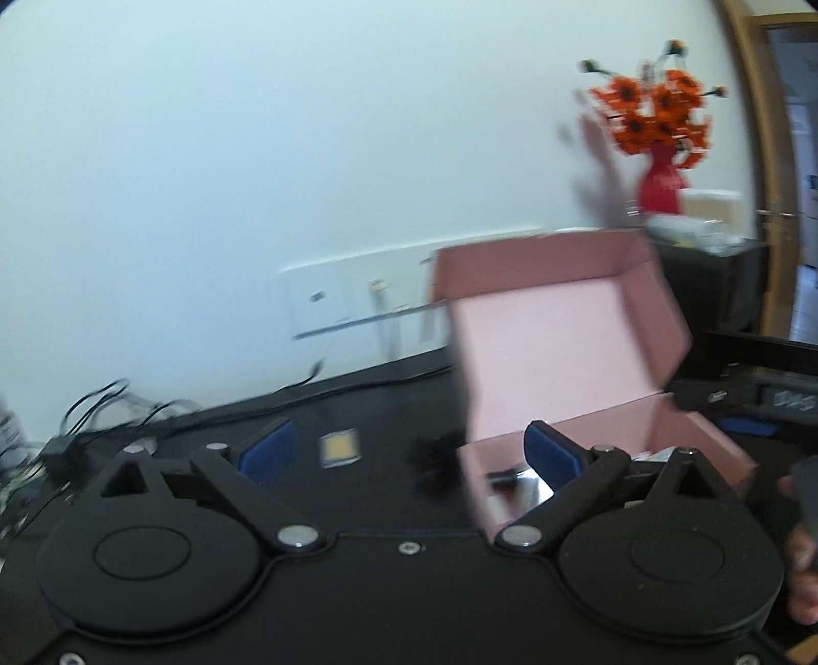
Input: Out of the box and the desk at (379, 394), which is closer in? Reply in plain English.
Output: In the depth comparison of the box and the desk, the closer one is the box.
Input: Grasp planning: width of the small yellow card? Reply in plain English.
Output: From the image, the width of the small yellow card is estimated at 4.0 centimetres.
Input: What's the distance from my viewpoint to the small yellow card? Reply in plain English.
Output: Relative to the camera, the small yellow card sits at a depth of 36.0 centimetres.
